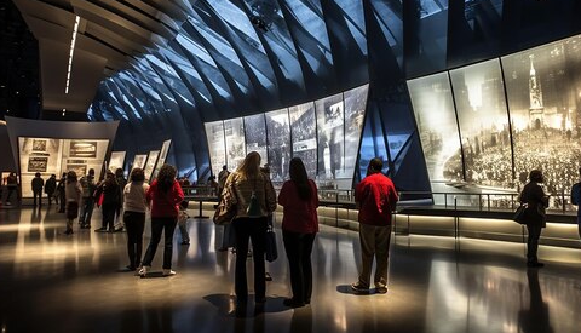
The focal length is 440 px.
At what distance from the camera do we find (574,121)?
10.4 m

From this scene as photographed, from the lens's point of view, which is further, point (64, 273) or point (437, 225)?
point (437, 225)

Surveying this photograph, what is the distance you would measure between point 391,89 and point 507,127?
4457mm

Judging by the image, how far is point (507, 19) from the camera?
11.2 m

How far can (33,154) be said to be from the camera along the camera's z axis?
22.5m

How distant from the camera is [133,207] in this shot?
21.6 ft

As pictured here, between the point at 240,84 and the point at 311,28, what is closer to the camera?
the point at 311,28

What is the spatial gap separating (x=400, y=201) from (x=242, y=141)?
50.9ft

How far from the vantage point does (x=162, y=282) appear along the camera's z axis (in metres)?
5.70

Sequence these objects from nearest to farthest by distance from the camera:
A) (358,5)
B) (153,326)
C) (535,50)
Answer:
(153,326) < (535,50) < (358,5)

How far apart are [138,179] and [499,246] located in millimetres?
7275

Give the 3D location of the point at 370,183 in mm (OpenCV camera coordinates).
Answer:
(990, 206, 5448)

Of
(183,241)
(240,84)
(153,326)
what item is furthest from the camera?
(240,84)

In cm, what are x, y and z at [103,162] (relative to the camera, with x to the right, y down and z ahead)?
(-997, -20, 2351)

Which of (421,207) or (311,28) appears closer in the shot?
(421,207)

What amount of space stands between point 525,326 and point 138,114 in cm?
3944

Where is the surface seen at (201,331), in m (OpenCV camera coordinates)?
(-0.75, 1.39, 3.78)

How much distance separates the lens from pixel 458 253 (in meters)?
8.33

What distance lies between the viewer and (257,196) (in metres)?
4.80

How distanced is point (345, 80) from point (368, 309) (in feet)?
44.8

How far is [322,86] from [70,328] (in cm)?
1618

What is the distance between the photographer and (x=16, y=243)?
8.85 m

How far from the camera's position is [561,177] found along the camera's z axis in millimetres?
10840
